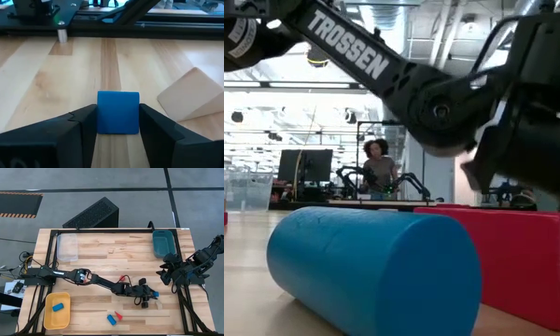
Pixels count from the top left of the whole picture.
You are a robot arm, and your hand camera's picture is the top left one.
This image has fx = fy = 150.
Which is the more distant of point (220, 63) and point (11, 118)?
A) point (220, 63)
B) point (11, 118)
A
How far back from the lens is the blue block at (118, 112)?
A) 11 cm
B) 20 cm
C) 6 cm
A
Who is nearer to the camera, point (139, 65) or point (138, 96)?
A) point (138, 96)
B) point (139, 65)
A
